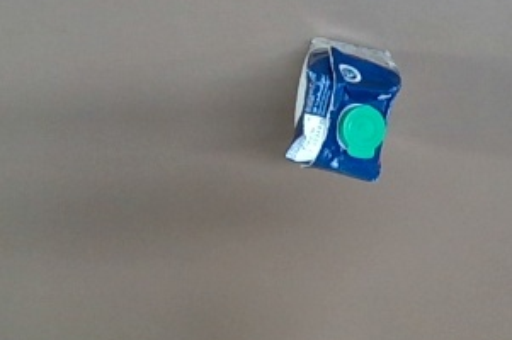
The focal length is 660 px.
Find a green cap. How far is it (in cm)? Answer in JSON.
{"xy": [359, 133], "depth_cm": 44.1}
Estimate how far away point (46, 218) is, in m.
0.67
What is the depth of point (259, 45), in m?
0.63
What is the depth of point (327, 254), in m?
0.67
